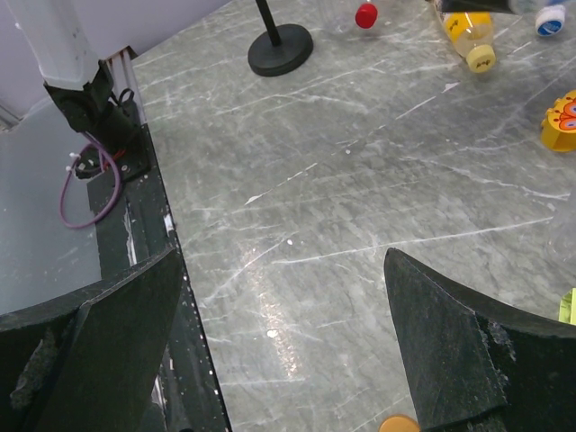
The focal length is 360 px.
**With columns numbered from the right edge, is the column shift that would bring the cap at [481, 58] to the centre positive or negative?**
Positive

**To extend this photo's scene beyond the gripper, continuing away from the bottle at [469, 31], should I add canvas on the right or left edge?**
Left

